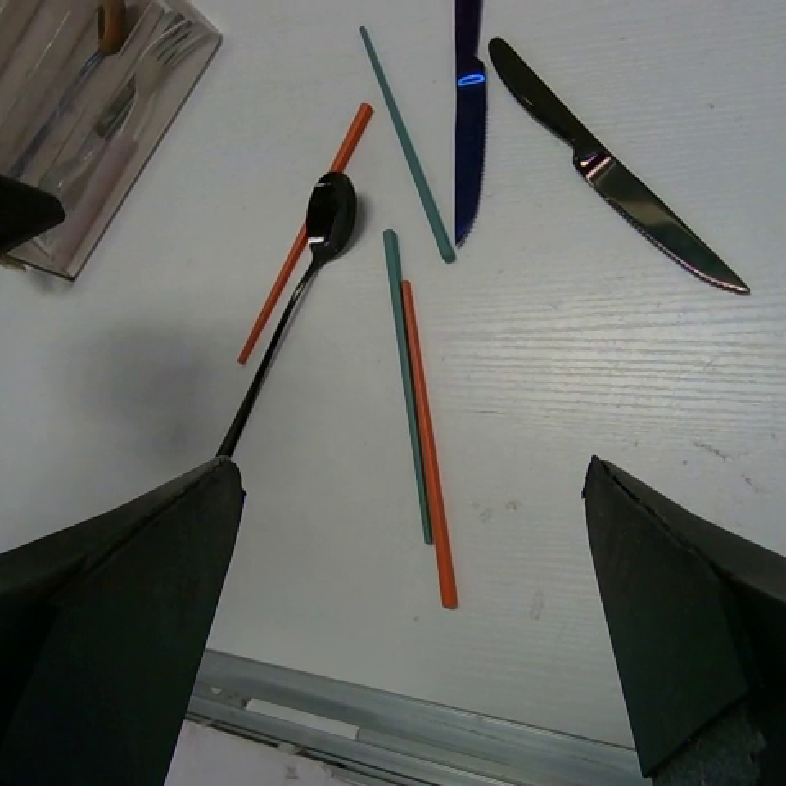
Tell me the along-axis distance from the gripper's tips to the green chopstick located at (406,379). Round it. Roughly 16cm ahead of the tips.
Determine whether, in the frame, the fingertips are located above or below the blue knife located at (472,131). The fingertips appear below the blue knife located at (472,131) in the frame.
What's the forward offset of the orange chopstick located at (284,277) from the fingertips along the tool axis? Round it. 24cm along the approach axis.
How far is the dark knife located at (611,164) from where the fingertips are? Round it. Around 26cm to the dark knife located at (611,164).
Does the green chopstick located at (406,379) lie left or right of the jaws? Left, judging by the image.
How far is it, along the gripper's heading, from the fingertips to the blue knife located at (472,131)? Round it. I'd say 28cm.
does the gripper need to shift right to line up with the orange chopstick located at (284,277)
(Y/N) N
